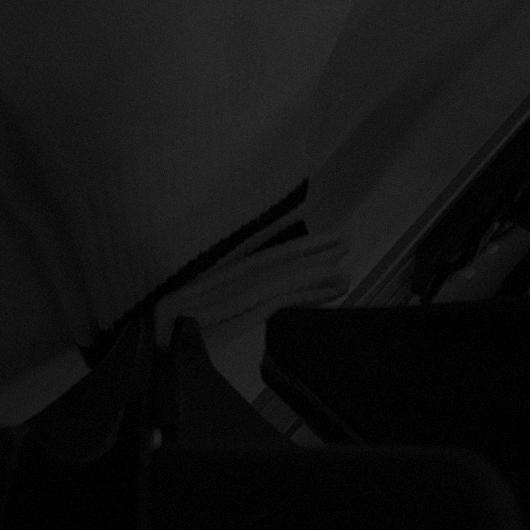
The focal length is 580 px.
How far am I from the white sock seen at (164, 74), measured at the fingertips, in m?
0.065 metres
